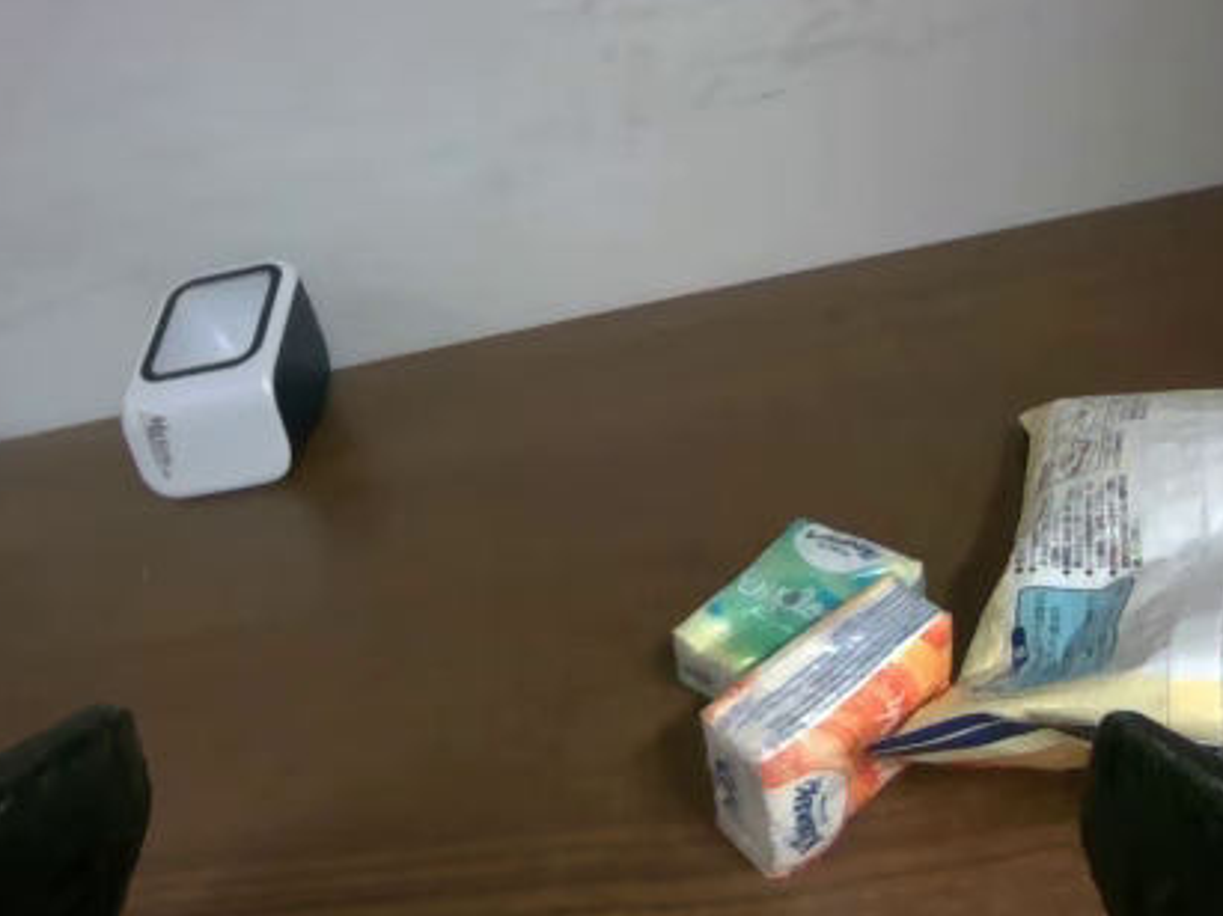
<question>Is the orange packet at pixel column 793, row 724 less broad than 0.02 m?</question>
<answer>nope</answer>
<question>With the wrist camera held in place, toward which side should the green packet at pixel column 819, row 566 be moved to centre it horizontally in the image?</question>
<answer>left</answer>
